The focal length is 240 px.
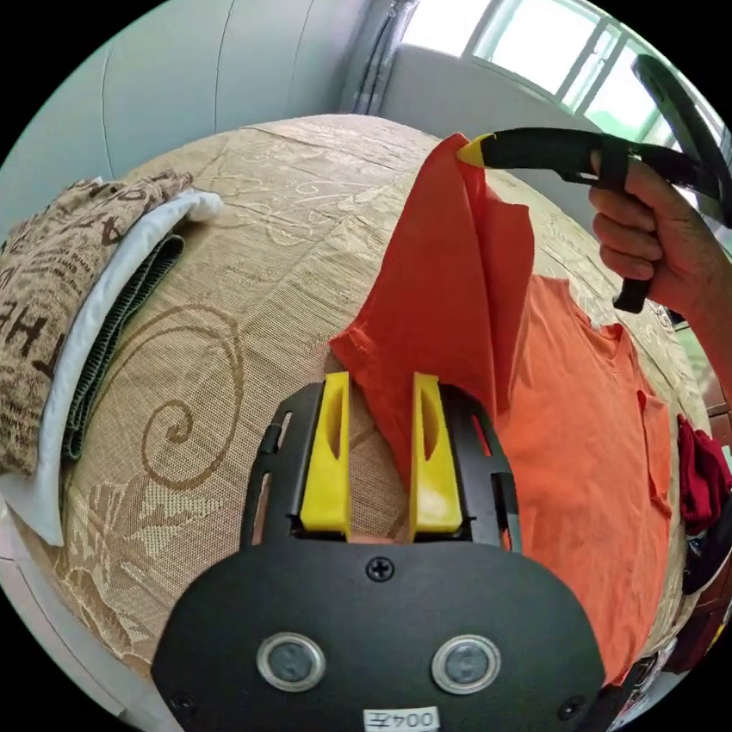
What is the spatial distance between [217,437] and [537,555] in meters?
0.31

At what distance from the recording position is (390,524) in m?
0.16

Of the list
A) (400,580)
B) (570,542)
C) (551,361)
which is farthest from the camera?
(551,361)

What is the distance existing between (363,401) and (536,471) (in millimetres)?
187

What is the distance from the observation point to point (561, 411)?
0.775 ft

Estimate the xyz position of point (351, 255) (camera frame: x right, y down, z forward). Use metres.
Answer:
(-0.018, -0.135, 0.282)

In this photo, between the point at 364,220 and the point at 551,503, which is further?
the point at 364,220

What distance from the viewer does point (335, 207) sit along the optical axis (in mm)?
334

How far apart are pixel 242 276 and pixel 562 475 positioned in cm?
41.6

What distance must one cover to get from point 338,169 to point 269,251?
13.00 inches

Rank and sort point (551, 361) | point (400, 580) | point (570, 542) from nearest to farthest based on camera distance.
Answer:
point (400, 580)
point (570, 542)
point (551, 361)

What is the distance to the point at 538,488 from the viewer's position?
18.2cm

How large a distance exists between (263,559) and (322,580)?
0.051 ft

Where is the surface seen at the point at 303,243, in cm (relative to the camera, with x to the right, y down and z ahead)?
(-7.9, -15.3, 28.0)

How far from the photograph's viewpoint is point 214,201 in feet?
0.80

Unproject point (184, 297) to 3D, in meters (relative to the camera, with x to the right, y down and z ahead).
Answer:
(-0.196, -0.076, 0.217)

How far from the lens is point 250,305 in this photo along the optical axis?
224mm

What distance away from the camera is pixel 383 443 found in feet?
0.62

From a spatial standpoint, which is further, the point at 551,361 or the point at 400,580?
the point at 551,361

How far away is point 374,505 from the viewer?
167mm

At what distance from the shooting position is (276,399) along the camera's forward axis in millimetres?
190

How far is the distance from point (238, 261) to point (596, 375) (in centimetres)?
54.8

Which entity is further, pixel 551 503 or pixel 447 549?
pixel 551 503
